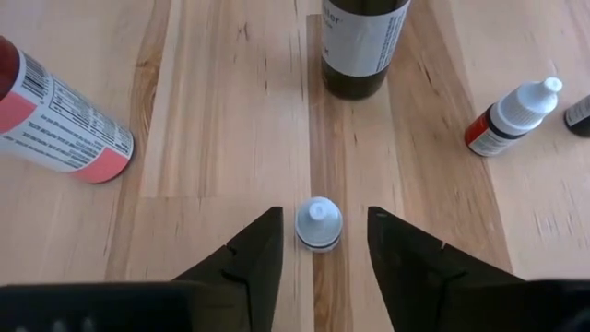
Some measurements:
Need to know the nearer one: the small dropper bottle at 512,116 or the table at 230,138. small dropper bottle
whether the spot at 244,117 is farther from the viewer than the dark brown bottle at 362,46
Reply YES or NO. YES.
I'm trying to figure out if the tiny white-topped bottle at 317,224 or the spot at 247,68 is closer to the camera. Which? tiny white-topped bottle at 317,224
In terms of depth, which comes first from the camera: the spot at 188,105 or the spot at 253,228? spot at 253,228
Depth to the spot at 507,230, please. Report lengths in centimeters. Number only. 13.5
What depth does the camera see the spot at 420,209 at? Report lengths in centimeters. Number only. 14.0
At what distance from the camera does the spot at 524,125 appear? Report lengths in centimeters. Number only. 11.7
